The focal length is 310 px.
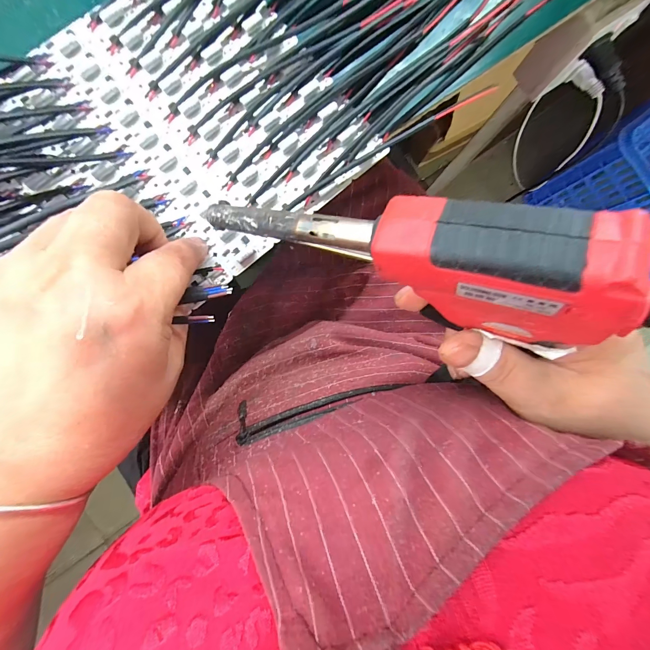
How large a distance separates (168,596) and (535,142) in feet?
3.63

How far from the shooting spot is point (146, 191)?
8.09 inches

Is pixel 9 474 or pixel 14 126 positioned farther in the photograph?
pixel 14 126

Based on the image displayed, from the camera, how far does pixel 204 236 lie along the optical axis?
0.21m

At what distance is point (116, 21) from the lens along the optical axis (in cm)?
20.8

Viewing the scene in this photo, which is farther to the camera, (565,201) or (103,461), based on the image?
(565,201)

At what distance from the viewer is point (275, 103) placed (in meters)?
0.21

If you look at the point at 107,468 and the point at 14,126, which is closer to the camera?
the point at 107,468

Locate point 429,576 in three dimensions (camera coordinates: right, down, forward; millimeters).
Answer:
(35, 85, 104)

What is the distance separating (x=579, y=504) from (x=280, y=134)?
0.25 m

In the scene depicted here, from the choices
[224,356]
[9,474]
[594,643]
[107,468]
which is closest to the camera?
[594,643]

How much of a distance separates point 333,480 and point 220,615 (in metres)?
0.06

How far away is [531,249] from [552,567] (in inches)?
4.14

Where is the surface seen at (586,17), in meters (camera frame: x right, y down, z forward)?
(0.248, -0.292, 0.292)

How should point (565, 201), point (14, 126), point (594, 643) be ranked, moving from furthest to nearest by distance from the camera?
point (565, 201) → point (14, 126) → point (594, 643)

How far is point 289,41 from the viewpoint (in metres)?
0.21

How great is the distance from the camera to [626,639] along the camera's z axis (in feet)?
0.29

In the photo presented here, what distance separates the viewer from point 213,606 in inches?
4.44

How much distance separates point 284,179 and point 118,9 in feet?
0.52

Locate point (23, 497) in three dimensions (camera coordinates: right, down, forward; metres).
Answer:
(-0.119, 0.068, 0.122)

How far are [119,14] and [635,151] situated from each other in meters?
1.06

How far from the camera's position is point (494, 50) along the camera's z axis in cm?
22.4

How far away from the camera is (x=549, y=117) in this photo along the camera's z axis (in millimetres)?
768
